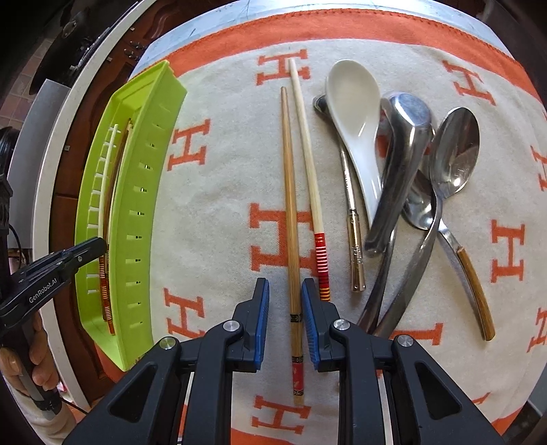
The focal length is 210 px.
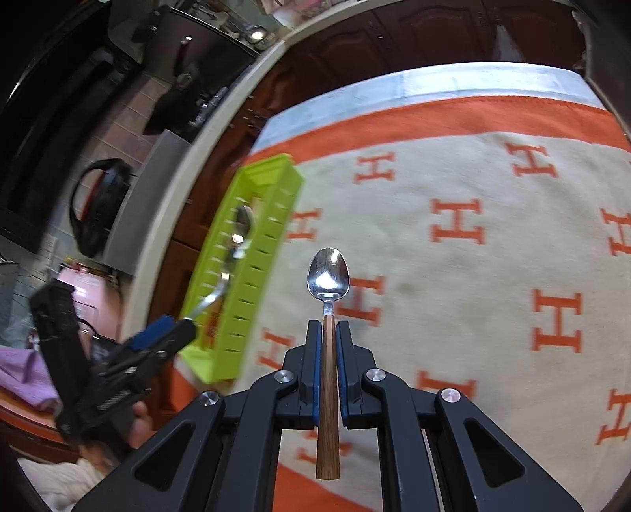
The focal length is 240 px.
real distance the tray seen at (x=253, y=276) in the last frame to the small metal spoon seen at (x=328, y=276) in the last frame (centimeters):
15.7
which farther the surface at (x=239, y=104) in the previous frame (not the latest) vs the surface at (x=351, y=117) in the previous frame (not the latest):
surface at (x=239, y=104) in the previous frame (not the latest)
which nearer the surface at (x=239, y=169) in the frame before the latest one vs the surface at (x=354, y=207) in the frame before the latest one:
surface at (x=354, y=207) in the frame before the latest one
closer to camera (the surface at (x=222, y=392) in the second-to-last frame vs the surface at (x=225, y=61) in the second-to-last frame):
surface at (x=222, y=392) in the second-to-last frame
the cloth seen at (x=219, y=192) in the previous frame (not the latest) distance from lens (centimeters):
14.9
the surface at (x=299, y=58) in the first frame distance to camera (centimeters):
13.6
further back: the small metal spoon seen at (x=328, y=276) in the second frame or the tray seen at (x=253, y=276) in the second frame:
tray
